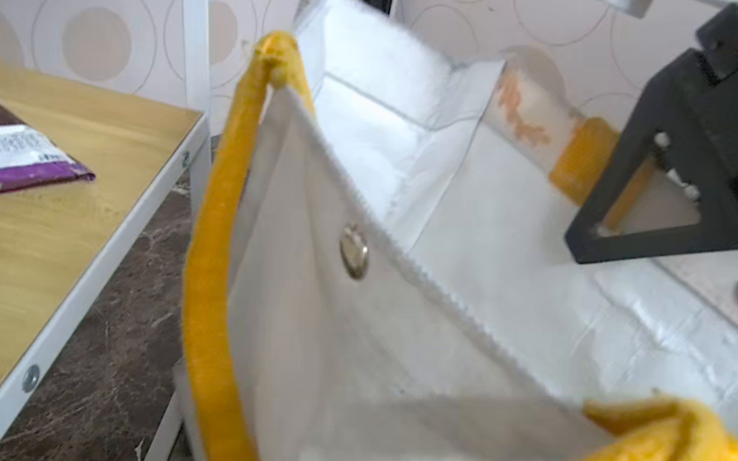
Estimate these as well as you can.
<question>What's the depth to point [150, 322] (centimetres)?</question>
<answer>39.2 centimetres</answer>
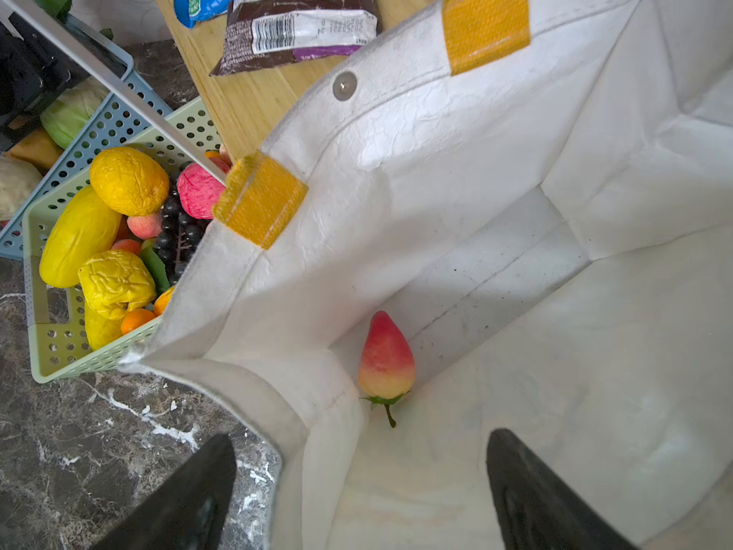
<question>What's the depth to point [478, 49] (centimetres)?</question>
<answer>15.1 centimetres</answer>
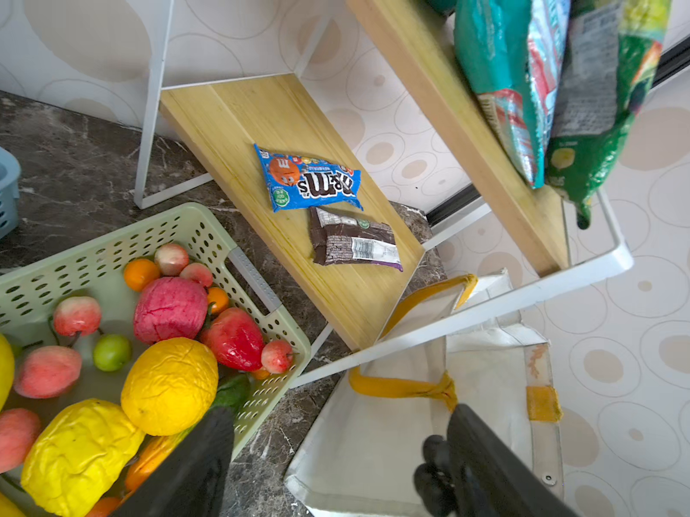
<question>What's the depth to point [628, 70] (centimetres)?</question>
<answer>13.9 centimetres</answer>
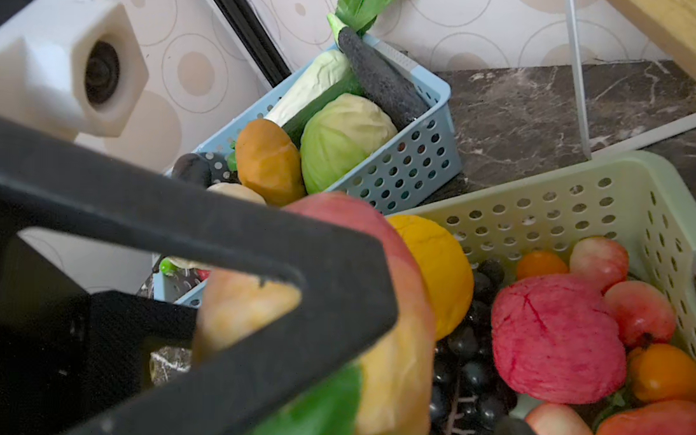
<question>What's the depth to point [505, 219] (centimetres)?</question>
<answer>27.8 centimetres</answer>
